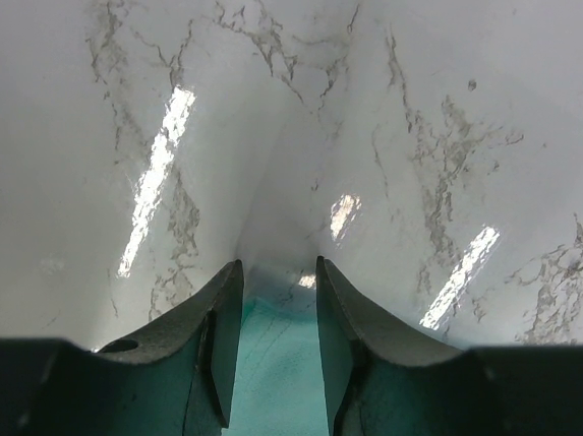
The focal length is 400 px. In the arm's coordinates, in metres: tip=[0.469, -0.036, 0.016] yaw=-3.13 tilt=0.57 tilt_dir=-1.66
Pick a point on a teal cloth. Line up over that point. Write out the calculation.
Teal cloth: pixel (278, 427)
Going straight down, the gripper lands at: (277, 266)
Gap right in the picture: about 0.000 m
Gap up in the picture: about -0.083 m
Picture right, in the arm's axes = (cos(yaw), sin(yaw)) = (cos(-3.13), sin(-3.13)) = (-1.000, -0.012)
Picture up, in the arm's axes = (-sin(yaw), cos(yaw)) = (0.012, -1.000)
Move = gap right * picture right + gap up * picture up = 0.000 * (-1.000, -0.012) + (-0.083) * (0.012, -1.000) = (-0.001, 0.083) m
Target = tip + move = (0.469, -0.036) + (-0.001, 0.083) = (0.468, 0.047) m
Distance to move = sqrt((-0.001)^2 + 0.083^2) = 0.083 m
Lined up to begin with (within 0.02 m)? 0.083 >= 0.02, so no
